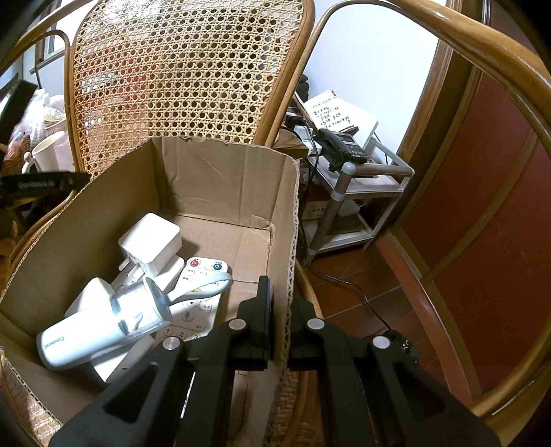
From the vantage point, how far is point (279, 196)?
8.42 inches

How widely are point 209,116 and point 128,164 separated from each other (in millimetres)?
128

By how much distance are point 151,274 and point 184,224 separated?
3.56 inches

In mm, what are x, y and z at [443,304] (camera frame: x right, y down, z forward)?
(773, 349, 687)

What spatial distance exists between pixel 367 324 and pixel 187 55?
0.877 meters

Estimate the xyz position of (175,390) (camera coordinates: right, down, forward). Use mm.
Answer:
(-32, 52, 48)

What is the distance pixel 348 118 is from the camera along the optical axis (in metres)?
0.727

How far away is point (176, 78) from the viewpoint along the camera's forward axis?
0.683 ft

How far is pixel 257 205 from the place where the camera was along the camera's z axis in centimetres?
23.7

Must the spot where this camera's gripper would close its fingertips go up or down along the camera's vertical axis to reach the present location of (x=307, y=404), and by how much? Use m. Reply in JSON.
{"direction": "down", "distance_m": 0.119}

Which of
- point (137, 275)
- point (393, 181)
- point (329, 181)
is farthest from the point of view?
point (393, 181)

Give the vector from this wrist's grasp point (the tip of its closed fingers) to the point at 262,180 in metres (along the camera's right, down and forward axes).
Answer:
(-0.012, -0.086, 0.086)

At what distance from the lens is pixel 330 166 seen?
59.8 cm

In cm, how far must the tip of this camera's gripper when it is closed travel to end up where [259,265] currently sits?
9.3

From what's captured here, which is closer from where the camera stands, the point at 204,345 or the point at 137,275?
the point at 204,345

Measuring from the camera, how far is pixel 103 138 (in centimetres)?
22.9

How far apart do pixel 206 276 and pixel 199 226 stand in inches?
3.23

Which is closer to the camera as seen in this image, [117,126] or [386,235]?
[117,126]

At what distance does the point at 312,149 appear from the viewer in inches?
25.61

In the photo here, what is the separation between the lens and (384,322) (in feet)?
2.217

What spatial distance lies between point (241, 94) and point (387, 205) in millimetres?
700

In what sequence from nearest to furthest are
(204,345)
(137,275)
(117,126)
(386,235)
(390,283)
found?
(204,345) → (137,275) → (117,126) → (390,283) → (386,235)

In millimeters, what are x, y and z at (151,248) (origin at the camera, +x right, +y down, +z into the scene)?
(-108, 18, 165)

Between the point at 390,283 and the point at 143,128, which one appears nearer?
the point at 143,128

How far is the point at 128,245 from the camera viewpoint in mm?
160

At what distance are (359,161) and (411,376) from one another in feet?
1.758

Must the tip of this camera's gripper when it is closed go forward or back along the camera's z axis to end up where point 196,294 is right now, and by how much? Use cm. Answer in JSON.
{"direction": "forward", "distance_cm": 3.2}
